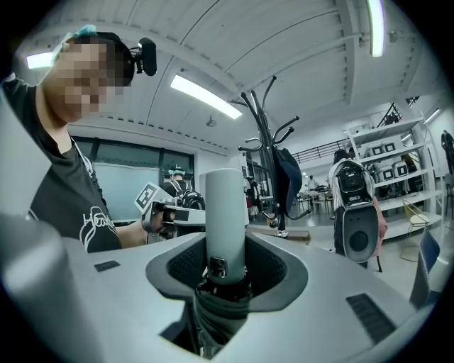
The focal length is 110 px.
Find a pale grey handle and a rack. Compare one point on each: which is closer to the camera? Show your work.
Pale grey handle: at (225, 213), depth ≈ 8.1 cm
Rack: at (267, 145), depth ≈ 44.0 cm
Depths: 8.1 < 44.0
Closer: pale grey handle
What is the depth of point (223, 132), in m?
2.72
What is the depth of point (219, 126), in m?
2.46
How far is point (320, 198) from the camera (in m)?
2.96
